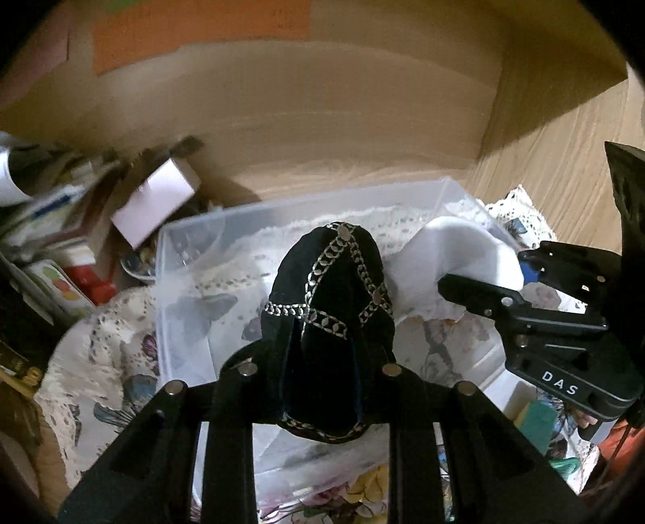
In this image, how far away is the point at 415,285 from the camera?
0.460 feet

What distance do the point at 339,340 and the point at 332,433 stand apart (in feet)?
0.13

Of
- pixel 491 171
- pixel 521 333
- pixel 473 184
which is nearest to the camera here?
pixel 521 333

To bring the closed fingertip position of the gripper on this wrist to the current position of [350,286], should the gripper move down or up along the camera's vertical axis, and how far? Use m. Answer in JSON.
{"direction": "up", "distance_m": 0.023}

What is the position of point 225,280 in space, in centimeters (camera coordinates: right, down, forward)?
(-8.2, 1.7, 19.6)

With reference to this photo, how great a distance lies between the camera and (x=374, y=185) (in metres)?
0.32

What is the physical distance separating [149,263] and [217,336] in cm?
8.0

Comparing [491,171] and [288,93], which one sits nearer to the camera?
[288,93]

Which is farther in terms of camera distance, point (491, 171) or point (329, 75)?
point (491, 171)

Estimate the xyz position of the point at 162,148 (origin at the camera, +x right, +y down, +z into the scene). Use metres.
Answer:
(-0.155, -0.108, 0.183)

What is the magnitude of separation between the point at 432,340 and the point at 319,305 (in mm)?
130

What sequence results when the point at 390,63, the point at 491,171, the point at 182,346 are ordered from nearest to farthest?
the point at 182,346, the point at 390,63, the point at 491,171

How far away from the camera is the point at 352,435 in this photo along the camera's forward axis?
3.27 inches

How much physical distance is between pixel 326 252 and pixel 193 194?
4.78 inches

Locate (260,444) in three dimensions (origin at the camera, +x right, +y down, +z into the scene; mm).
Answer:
(-39, 114, 119)

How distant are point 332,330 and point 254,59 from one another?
0.23 meters

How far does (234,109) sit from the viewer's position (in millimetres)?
191

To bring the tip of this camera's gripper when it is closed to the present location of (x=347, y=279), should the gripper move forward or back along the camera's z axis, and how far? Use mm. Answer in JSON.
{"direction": "back", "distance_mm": 18}

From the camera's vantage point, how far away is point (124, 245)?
16.0 cm

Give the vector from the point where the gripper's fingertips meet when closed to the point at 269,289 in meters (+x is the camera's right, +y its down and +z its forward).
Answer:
(-0.045, -0.011, 0.071)

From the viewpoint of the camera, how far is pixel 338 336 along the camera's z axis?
96 mm

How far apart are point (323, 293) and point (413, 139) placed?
28.4 cm

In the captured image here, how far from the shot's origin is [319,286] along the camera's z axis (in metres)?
0.10

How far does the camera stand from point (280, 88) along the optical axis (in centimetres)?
19.1

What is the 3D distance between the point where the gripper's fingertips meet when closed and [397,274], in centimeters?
5.3

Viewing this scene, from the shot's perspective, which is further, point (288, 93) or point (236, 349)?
point (288, 93)

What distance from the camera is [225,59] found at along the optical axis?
0.495ft
